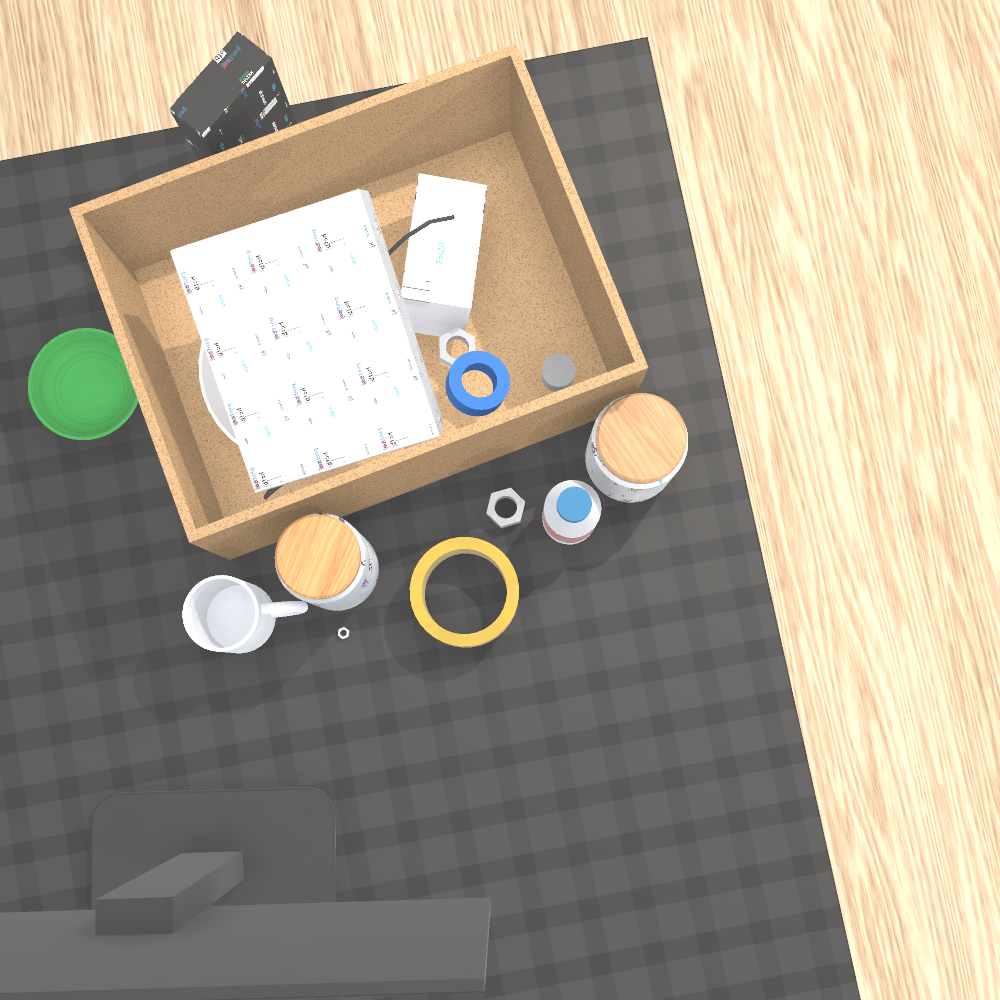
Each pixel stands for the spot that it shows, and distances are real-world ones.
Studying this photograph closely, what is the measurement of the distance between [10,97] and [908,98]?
57.47 inches

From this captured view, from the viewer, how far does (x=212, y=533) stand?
115.5 centimetres

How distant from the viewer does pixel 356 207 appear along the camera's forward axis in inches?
44.37

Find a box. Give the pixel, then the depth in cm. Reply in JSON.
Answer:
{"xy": [309, 340], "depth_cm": 114.8}

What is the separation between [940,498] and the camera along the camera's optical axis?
2233 mm

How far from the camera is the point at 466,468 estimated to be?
1.326 m

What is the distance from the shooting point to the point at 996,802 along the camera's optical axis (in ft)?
7.133

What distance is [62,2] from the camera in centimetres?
234.2

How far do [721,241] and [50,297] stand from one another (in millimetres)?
1236

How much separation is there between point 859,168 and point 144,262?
53.51 inches

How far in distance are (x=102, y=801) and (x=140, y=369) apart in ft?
1.308

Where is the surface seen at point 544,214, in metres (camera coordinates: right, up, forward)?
(0.042, 0.271, 1.355)

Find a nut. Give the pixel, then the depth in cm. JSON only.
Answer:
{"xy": [454, 336], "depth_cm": 128.6}

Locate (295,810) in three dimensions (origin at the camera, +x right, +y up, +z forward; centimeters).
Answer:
(-18.4, -28.0, 128.4)

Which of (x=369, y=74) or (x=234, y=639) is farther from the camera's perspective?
(x=369, y=74)

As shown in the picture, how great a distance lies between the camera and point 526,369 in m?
1.341

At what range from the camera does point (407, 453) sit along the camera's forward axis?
1.162m

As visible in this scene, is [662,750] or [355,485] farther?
[662,750]

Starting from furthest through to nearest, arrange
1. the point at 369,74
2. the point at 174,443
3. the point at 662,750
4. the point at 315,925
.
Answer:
the point at 369,74 → the point at 662,750 → the point at 174,443 → the point at 315,925
